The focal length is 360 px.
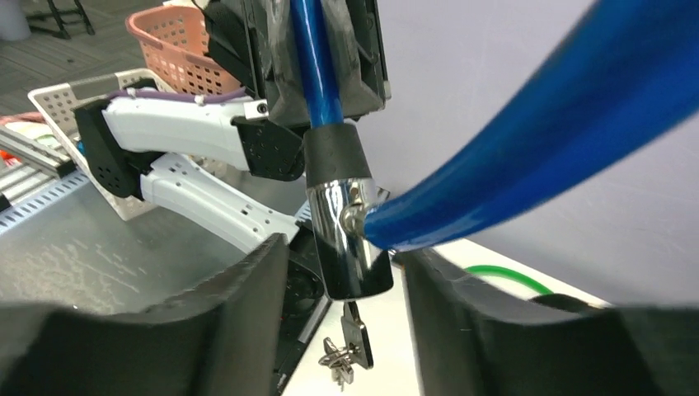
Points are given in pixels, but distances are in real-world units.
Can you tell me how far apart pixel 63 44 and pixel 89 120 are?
2882 mm

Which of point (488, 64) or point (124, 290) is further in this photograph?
point (488, 64)

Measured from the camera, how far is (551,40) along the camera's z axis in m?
0.473

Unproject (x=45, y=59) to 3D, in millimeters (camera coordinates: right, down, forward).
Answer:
(-1949, -900, 2281)

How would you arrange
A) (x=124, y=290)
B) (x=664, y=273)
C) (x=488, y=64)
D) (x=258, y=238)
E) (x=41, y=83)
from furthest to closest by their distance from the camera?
1. (x=41, y=83)
2. (x=664, y=273)
3. (x=488, y=64)
4. (x=124, y=290)
5. (x=258, y=238)

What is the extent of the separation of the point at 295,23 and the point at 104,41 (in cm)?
322.3

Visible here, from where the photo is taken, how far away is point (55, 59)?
2.301 m

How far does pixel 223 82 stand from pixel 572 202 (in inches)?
26.25

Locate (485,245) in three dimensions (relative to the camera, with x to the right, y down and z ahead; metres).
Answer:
(0.278, 0.093, 0.718)

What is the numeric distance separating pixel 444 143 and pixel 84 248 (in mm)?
595

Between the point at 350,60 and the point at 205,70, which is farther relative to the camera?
the point at 205,70

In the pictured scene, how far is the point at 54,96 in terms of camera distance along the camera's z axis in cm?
61.9

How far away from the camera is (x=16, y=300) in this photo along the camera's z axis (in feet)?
1.491

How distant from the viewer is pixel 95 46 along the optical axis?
2.509 meters

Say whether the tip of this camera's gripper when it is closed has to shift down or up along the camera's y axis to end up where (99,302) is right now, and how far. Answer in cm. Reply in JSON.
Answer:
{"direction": "down", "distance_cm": 12.1}

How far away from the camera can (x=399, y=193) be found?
73.4 cm

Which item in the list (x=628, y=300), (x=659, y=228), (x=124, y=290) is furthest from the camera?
(x=628, y=300)

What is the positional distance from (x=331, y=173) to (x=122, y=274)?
0.514 meters

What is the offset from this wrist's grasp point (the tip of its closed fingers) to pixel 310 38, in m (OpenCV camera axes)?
(-0.011, -0.071, -0.030)

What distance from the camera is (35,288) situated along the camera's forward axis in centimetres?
46.9

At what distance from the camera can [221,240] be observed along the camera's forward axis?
22.81 inches

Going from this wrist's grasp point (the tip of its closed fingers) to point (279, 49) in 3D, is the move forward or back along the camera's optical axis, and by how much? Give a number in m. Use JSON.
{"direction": "back", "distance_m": 0.029}

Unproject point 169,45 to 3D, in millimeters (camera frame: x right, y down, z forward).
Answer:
(-339, -292, 673)

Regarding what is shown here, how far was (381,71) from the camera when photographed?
17.9cm

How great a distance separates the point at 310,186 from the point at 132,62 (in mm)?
2907

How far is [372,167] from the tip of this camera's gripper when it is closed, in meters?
0.582

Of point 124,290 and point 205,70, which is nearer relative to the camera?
point 124,290
